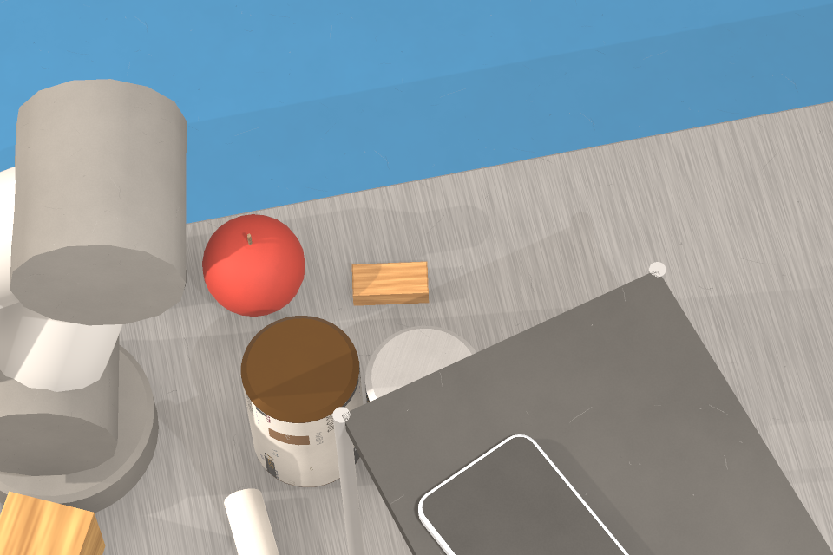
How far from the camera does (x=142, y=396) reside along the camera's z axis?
1.674 m

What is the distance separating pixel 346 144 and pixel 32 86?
34.0 centimetres

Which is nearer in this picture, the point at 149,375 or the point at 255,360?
the point at 255,360

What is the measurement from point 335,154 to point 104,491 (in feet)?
3.452

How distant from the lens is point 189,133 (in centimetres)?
267.8

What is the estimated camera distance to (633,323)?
54.66 inches

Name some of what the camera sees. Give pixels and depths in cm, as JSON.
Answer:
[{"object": "can", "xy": [299, 396], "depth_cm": 158.9}]

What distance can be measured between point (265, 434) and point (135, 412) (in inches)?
3.89

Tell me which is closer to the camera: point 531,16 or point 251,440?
point 251,440

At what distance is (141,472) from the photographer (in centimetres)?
167.6

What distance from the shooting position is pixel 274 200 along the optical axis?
263.8 cm

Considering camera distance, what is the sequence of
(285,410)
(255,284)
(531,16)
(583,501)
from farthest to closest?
(531,16) → (255,284) → (285,410) → (583,501)

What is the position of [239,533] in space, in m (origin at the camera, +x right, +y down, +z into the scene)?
(-0.113, 0.163, 1.642)

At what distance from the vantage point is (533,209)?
1.773 metres

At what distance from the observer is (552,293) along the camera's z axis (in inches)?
68.62

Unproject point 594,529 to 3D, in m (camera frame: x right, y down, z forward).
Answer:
(0.092, 0.130, 1.325)

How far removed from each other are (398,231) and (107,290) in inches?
15.38

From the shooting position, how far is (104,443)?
159.1cm
